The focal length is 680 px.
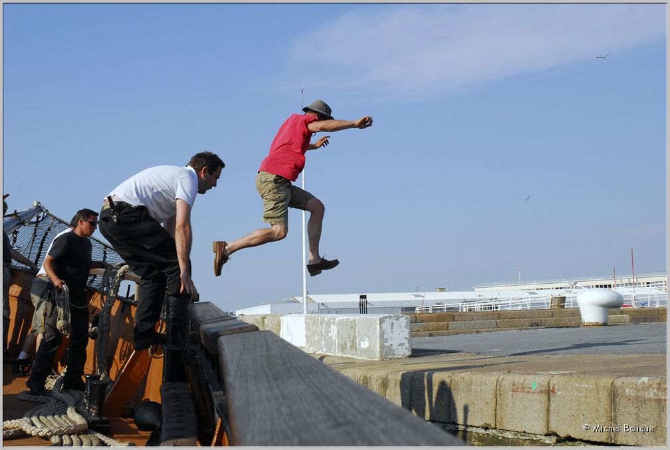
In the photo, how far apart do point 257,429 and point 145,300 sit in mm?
4755

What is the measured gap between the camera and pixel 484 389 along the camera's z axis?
3.92 m

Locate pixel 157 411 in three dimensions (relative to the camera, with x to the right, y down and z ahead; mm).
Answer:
(-1257, 1320, 4777)

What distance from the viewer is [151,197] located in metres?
5.48

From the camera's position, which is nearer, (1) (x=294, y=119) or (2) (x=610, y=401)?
(2) (x=610, y=401)

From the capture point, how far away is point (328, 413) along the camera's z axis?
102 centimetres

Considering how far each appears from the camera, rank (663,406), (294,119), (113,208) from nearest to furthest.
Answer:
1. (663,406)
2. (113,208)
3. (294,119)

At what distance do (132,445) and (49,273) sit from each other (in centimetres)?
243

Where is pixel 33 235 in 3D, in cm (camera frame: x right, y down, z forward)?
(-556, 20, 1246)

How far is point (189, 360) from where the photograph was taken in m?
4.57

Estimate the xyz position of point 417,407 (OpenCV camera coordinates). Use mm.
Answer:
(538, 1184, 4395)

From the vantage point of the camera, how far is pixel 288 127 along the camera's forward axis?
6418 millimetres

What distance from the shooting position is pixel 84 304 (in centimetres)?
743

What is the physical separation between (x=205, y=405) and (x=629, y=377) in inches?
86.9

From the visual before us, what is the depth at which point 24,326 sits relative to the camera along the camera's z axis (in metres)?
10.8

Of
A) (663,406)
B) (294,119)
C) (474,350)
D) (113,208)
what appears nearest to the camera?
(663,406)

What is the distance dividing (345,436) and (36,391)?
22.5 ft

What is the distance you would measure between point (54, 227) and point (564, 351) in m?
9.50

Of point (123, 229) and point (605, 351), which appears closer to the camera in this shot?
point (123, 229)

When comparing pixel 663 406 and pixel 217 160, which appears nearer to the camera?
pixel 663 406

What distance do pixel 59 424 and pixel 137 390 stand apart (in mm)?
2425

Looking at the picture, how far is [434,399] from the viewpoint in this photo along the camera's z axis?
4.32 meters

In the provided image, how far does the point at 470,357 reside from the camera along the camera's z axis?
6.05 meters
